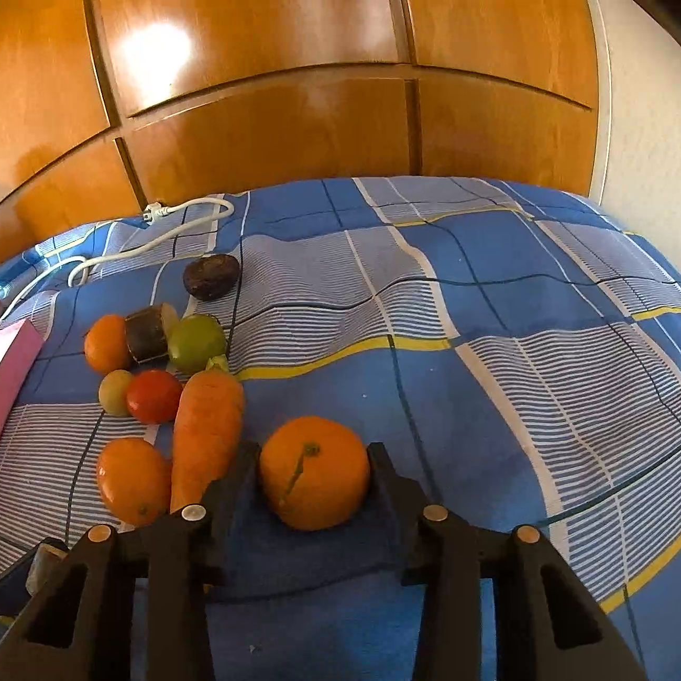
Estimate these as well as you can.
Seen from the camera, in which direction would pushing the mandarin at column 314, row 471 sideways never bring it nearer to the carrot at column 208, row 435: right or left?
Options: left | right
right
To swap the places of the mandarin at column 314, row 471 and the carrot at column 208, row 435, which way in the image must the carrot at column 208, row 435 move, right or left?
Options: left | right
right
